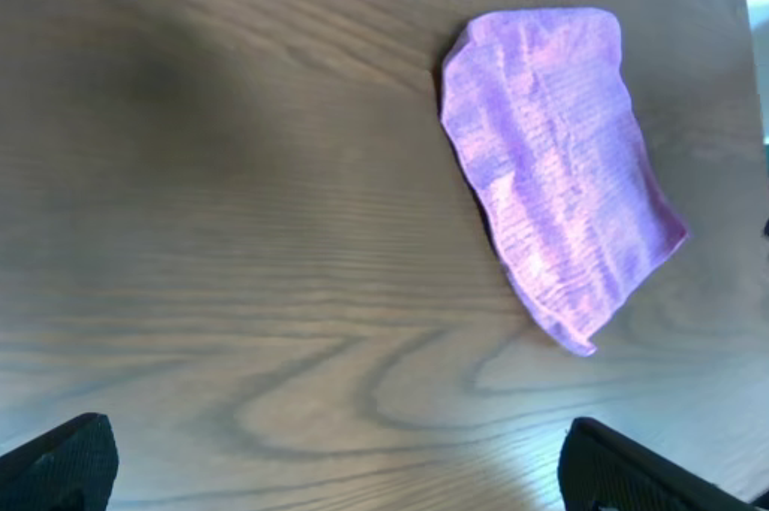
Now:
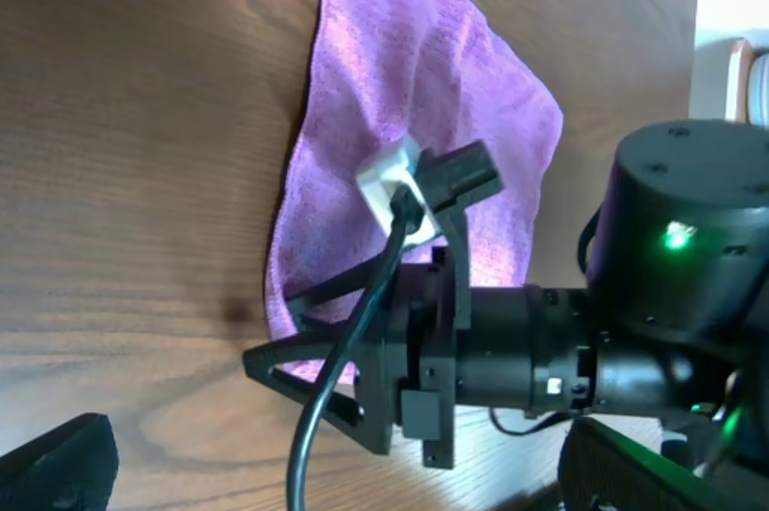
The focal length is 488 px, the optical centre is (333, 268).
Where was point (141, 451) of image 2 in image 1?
[237, 439]
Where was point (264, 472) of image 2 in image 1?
[348, 463]
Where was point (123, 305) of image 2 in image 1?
[212, 311]
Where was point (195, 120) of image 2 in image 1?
[255, 153]
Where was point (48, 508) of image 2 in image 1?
on the gripper
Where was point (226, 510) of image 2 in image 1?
[318, 498]
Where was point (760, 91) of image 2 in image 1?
out of view
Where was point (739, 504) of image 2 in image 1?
on the gripper
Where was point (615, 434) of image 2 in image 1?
on the gripper
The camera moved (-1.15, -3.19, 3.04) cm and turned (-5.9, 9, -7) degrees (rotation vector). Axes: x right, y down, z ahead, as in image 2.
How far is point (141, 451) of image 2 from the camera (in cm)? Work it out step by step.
In image 1: (237, 439)
Lens distortion: small
Without the rotation = (237, 439) rotated by (5.9, -9, 7) degrees = (141, 373)
Shift in y = 373 - 451 = -78 px
Pixels from centre = 373 - 268 = 105 px
Depth = (focal length * move down - pixels from centre * move ahead) / shift = (488 * (-3.19) - 105 * 3.04) / (-78) = (-1556.72 - 319.2) / (-78) = -1875.92 / (-78) = 24.1 cm
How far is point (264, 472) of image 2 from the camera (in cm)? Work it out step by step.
In image 1: (348, 463)
Lens distortion: small
Without the rotation = (348, 463) rotated by (5.9, -9, 7) degrees = (252, 404)
Shift in y = 404 - 472 = -68 px
Pixels from centre = 404 - 268 = 136 px
Depth = (focal length * move down - pixels from centre * move ahead) / shift = (488 * (-3.19) - 136 * 3.04) / (-68) = (-1556.72 - 413.44) / (-68) = -1970.16 / (-68) = 29.0 cm
